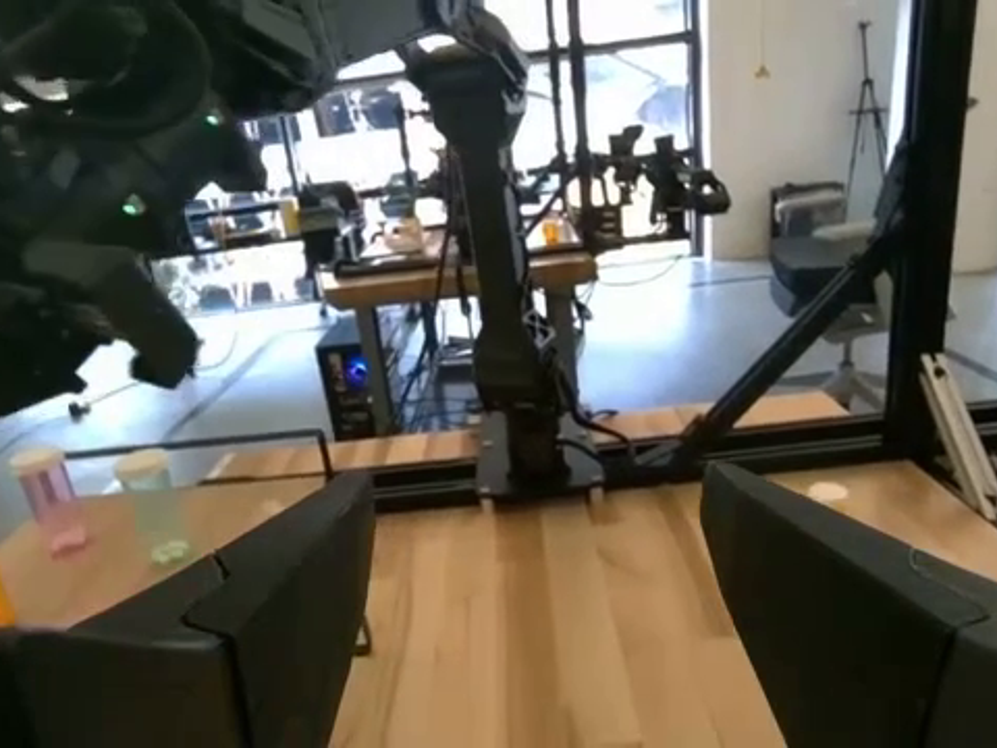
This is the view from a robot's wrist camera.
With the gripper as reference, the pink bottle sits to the left.
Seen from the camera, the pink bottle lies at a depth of 14.8 inches.
